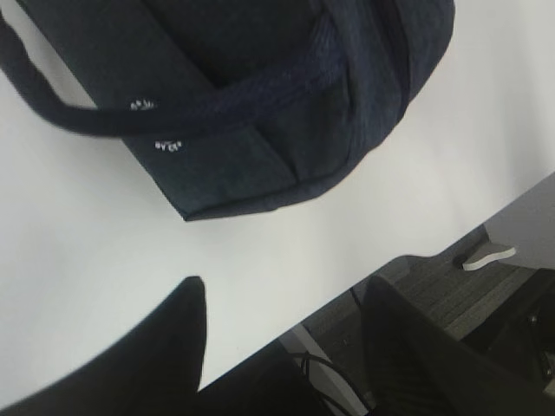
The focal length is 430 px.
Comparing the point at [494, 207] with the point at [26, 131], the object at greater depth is the point at [494, 207].
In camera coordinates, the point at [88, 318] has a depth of 263 mm.
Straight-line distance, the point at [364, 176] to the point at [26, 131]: 254 mm.
